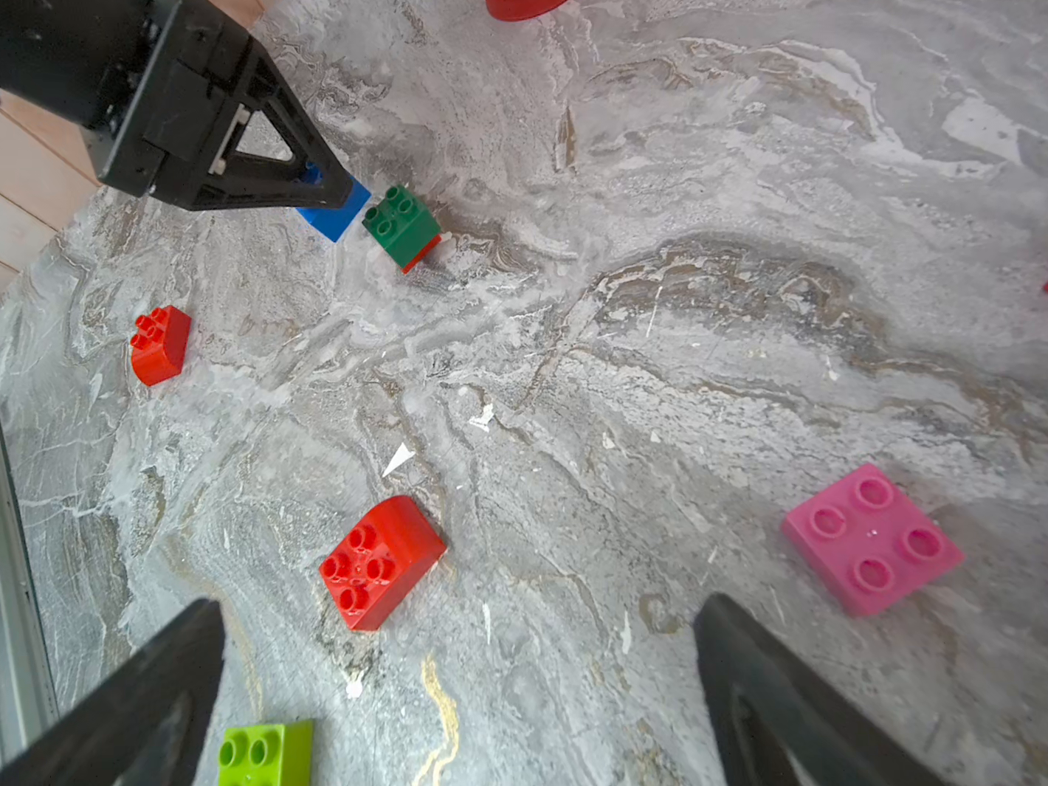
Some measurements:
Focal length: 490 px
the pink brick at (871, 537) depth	15.4 cm
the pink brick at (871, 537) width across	3.5 cm
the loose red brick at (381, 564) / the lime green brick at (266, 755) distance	8.0 cm
